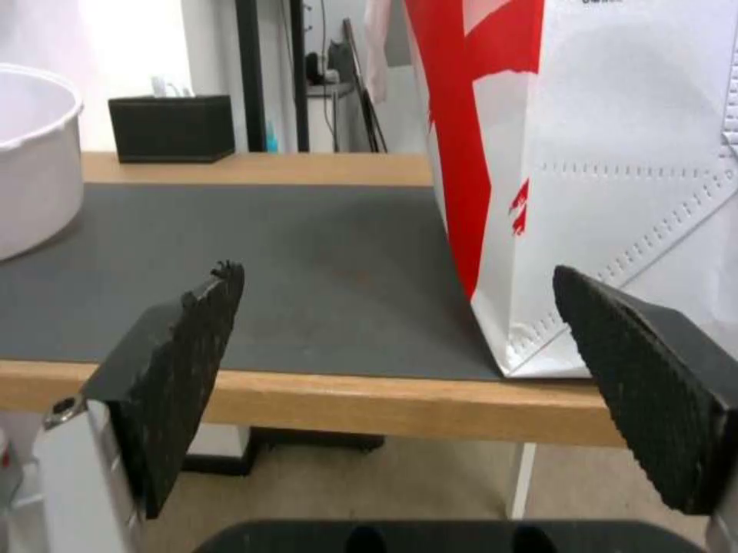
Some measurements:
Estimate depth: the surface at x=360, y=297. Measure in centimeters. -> ~34.5 cm
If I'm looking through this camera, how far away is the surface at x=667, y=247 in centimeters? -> ~21.8 cm
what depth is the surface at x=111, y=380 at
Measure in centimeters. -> ~7.7 cm
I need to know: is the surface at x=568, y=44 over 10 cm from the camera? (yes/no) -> Yes
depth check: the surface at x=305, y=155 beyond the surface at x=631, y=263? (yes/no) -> Yes
